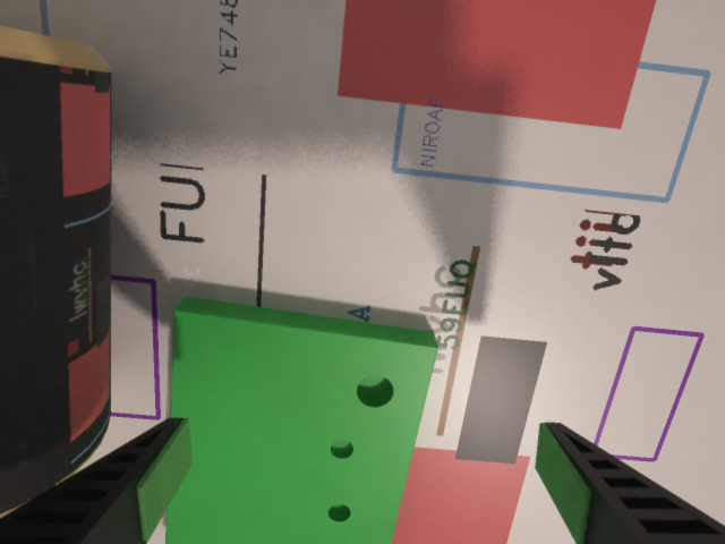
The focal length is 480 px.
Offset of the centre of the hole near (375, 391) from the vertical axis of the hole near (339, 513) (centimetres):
5.4 centimetres
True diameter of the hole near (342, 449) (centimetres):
0.8 centimetres
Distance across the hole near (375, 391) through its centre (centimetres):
1.2 centimetres
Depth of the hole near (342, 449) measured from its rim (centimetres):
0.3 centimetres
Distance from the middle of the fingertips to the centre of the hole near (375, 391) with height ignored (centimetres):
0.4 centimetres
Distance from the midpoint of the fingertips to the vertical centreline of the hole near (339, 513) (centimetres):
5.4 centimetres
